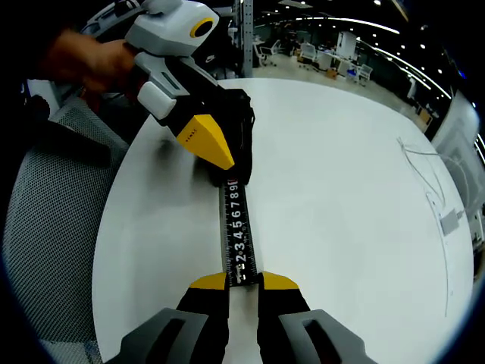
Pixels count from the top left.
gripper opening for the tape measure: 1 inch
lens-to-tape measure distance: 4 inches
